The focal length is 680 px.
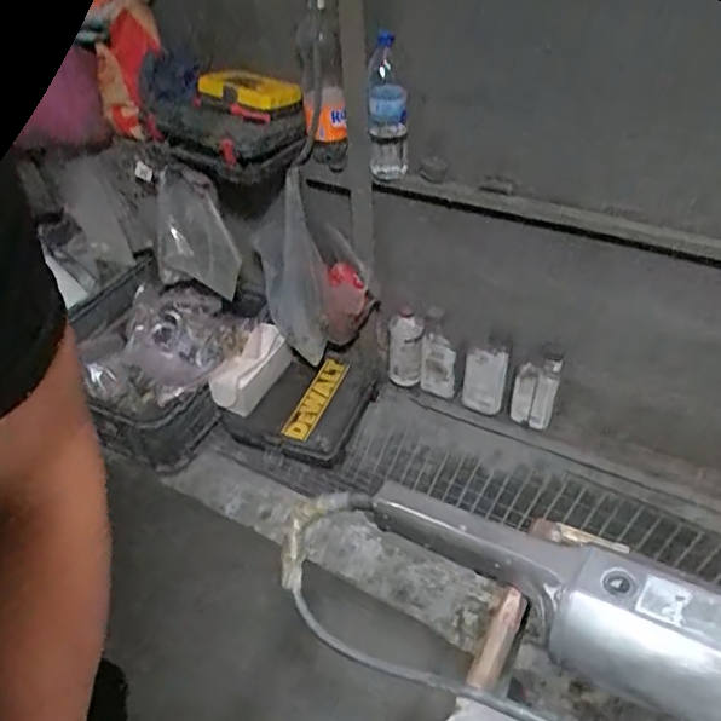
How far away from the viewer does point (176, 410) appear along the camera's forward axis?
1.388m

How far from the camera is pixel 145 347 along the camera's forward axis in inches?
56.97

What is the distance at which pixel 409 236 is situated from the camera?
4.381 ft

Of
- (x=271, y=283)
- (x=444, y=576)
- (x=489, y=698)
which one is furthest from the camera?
(x=271, y=283)

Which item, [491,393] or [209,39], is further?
[491,393]

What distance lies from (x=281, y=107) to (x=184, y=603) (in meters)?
0.941

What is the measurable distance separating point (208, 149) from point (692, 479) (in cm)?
113.5

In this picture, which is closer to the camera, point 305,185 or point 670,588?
point 670,588

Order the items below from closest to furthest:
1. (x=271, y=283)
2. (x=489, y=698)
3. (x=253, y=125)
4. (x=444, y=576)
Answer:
(x=489, y=698), (x=253, y=125), (x=444, y=576), (x=271, y=283)

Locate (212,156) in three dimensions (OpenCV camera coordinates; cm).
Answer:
(-26.6, -36.6, 122.4)

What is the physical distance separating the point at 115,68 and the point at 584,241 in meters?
0.933

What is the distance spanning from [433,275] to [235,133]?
0.476 metres

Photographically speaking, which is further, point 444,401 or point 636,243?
point 444,401

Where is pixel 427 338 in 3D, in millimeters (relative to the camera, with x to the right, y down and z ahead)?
(146, -49, 1477)

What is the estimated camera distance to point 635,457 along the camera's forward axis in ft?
4.975

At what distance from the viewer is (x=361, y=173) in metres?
1.290

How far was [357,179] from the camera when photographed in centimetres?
130.0

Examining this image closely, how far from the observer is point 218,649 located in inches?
47.52

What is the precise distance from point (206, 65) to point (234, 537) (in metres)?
0.899

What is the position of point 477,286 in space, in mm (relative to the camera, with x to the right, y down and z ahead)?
(235, -150, 1372)

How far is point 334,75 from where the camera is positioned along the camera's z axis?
3.888 ft

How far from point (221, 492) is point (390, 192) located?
705 mm

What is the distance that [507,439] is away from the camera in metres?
1.522
